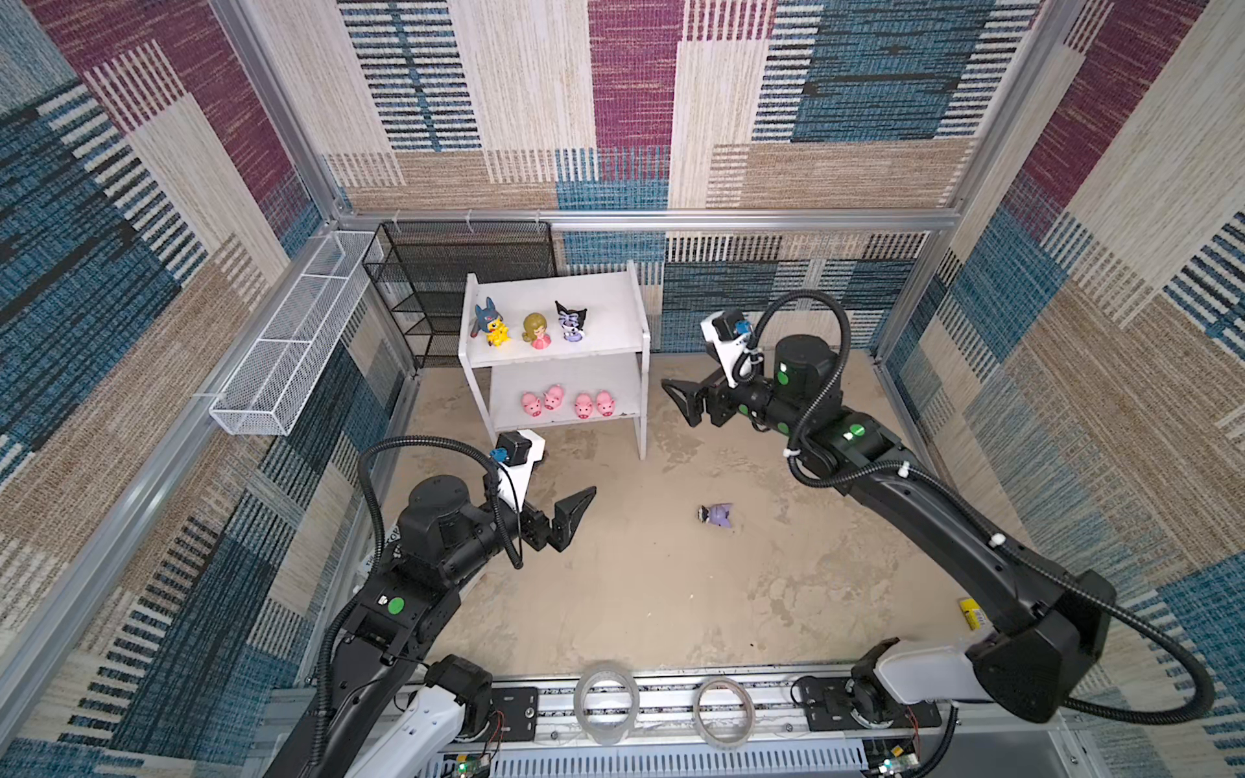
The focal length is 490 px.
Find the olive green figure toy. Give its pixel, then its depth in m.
(534, 323), 0.753 m
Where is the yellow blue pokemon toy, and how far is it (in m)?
(489, 321), 0.749 m
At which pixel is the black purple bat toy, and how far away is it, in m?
(571, 320), 0.749 m
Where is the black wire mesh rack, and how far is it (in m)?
(423, 268), 1.064 m
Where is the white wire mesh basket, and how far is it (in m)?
(266, 391), 0.717 m
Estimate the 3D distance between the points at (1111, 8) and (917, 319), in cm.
57.7
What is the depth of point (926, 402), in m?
1.10
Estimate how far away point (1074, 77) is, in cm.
72.2
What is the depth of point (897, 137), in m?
0.87
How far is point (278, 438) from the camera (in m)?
0.80
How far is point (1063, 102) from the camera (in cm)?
74.2
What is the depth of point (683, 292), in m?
1.14
